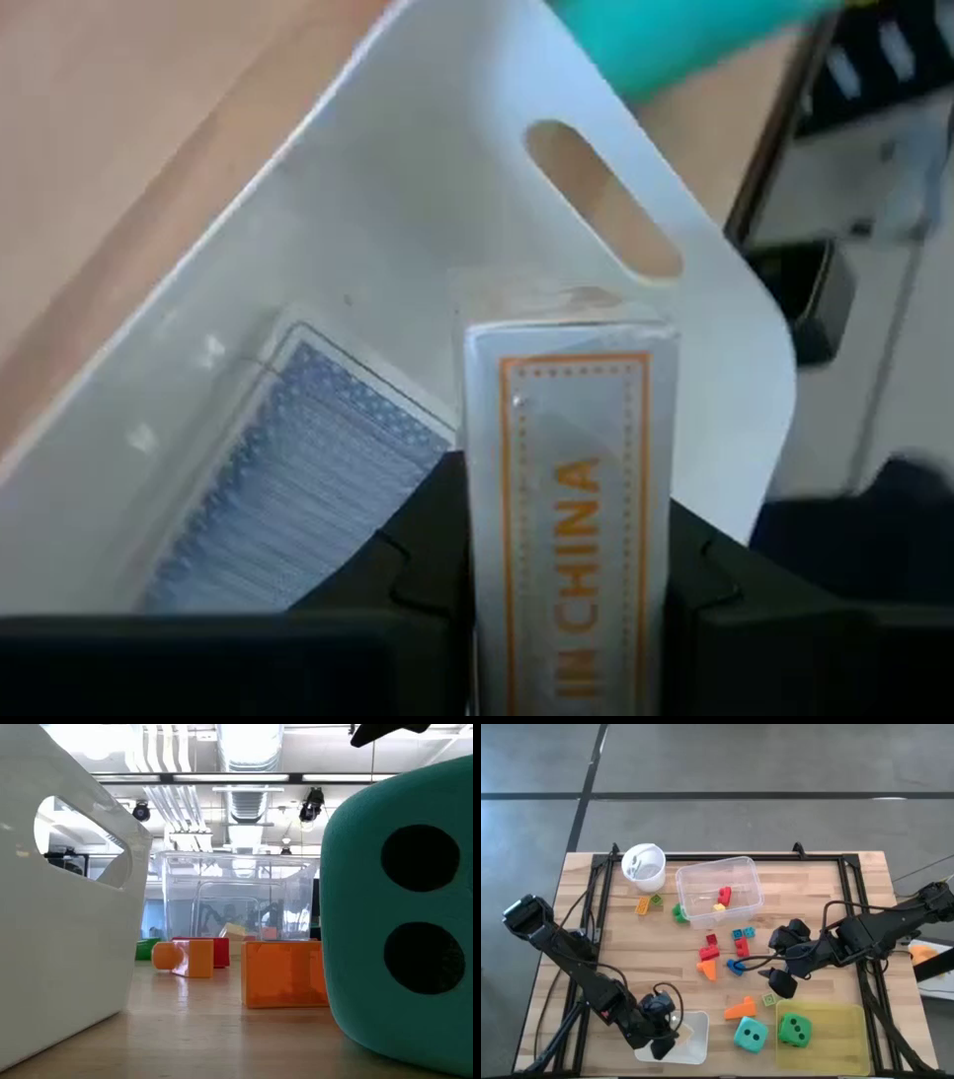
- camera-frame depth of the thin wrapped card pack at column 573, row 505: 2.4 inches
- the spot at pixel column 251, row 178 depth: 6.9 inches
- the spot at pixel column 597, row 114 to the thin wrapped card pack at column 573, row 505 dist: 4.2 inches
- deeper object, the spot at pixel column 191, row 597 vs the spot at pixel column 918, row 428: the spot at pixel column 918, row 428
